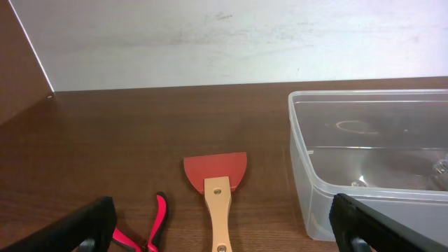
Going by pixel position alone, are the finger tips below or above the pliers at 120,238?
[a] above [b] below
[a]
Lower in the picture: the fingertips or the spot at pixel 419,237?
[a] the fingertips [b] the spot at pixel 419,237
[b]
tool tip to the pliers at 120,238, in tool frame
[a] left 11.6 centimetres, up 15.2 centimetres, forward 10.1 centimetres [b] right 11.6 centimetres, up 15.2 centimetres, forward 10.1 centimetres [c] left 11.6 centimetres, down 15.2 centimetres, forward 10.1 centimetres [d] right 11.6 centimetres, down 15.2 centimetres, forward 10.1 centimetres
[c]
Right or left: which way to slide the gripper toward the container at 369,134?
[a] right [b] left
[a]
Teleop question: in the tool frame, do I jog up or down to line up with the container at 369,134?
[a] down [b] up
[a]
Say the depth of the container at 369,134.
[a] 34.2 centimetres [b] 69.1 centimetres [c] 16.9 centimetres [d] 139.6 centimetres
[a]
